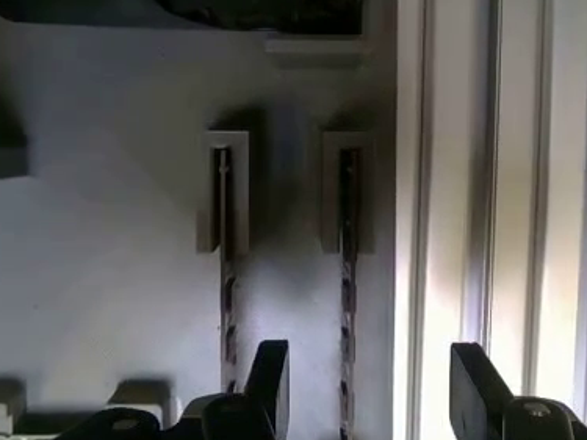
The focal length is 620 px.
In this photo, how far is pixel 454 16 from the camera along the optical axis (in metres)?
0.193

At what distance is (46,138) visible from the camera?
19.7cm

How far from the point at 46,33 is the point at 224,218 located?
83 mm

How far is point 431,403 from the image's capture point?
0.212 meters

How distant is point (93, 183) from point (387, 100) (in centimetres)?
9.7

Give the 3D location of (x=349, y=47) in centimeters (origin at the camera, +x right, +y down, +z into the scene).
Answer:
(1.7, -5.1, 18.0)

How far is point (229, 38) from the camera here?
191mm

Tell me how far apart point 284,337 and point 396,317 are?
3.8cm

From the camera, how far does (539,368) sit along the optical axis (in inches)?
8.26

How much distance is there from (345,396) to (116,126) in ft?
0.365

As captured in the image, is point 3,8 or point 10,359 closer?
point 3,8

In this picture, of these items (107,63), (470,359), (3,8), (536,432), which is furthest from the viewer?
(107,63)

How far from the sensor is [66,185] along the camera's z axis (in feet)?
0.652

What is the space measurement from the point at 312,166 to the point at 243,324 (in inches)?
2.19

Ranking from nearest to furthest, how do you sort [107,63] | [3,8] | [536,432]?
[536,432] → [3,8] → [107,63]

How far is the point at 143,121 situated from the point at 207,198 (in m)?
0.040

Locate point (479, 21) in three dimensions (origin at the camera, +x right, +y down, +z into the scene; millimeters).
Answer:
(60, -64, 193)

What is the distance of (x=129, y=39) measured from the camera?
0.630 ft

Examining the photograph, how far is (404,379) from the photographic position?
21.1 cm

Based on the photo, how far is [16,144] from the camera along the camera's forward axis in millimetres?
197

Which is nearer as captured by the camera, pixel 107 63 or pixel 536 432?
pixel 536 432

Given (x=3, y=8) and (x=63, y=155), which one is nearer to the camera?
(x=3, y=8)

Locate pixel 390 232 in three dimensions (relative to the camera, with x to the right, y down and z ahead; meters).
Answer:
(0.032, 0.004, 0.200)
